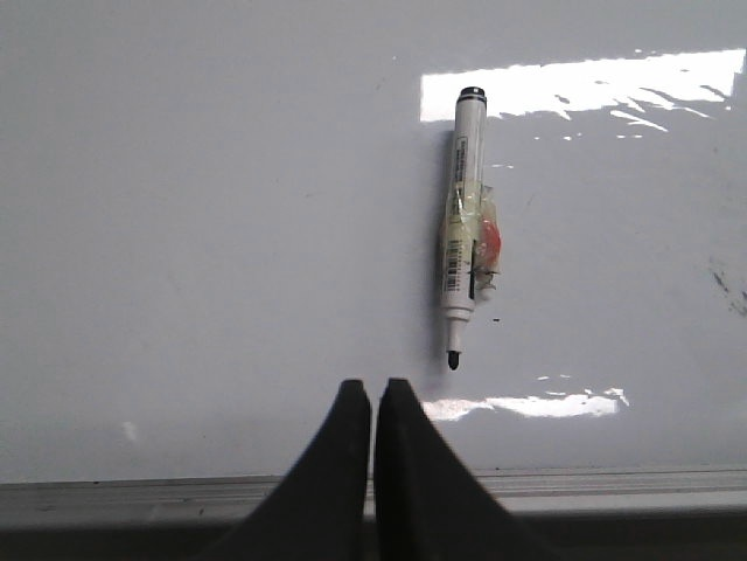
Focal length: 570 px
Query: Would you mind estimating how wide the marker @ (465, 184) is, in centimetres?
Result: About 1.6 centimetres, judging by the image.
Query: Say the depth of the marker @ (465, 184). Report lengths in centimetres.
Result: I'd say 26.8 centimetres.
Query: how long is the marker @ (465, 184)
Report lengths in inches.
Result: Roughly 5.3 inches at its longest.
